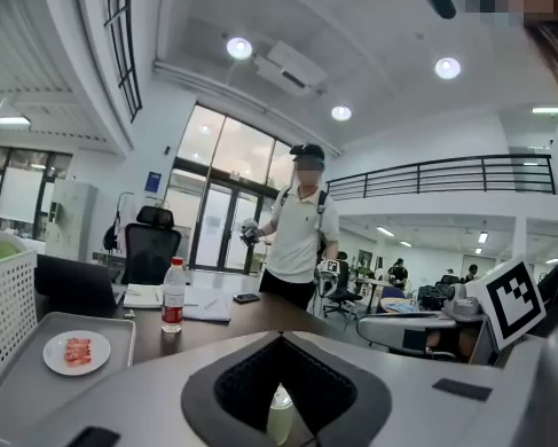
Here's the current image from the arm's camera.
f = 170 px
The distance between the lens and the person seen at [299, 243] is 101.5 cm.
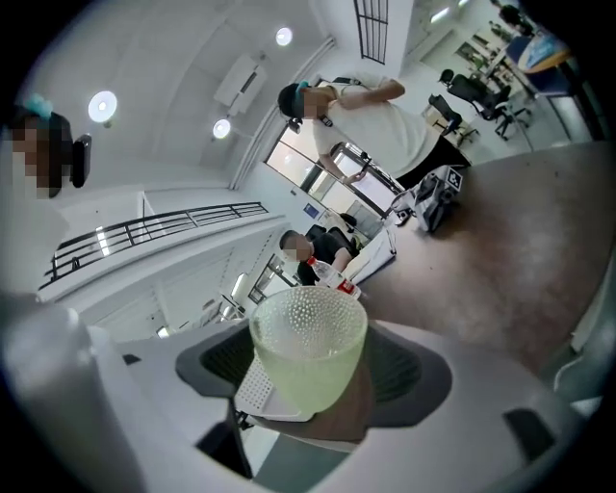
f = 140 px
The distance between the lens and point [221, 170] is 416.1 cm.
